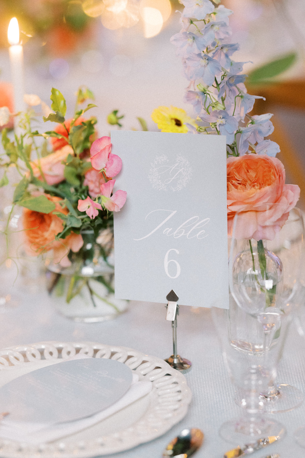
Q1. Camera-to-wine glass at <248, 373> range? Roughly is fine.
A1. About 59 centimetres.

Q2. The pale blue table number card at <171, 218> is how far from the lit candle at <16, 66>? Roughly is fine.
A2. About 34 centimetres.

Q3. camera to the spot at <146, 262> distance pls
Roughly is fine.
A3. About 71 centimetres.

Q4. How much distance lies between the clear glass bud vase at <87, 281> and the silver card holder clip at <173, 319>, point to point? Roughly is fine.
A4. About 16 centimetres.

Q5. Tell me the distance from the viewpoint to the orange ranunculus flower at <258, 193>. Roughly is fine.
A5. About 65 centimetres.

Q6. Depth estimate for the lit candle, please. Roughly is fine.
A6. About 89 centimetres.

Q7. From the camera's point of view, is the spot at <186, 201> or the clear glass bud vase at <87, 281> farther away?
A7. The clear glass bud vase at <87, 281>.

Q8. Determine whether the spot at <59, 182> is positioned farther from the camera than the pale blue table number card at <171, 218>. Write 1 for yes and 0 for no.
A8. 1

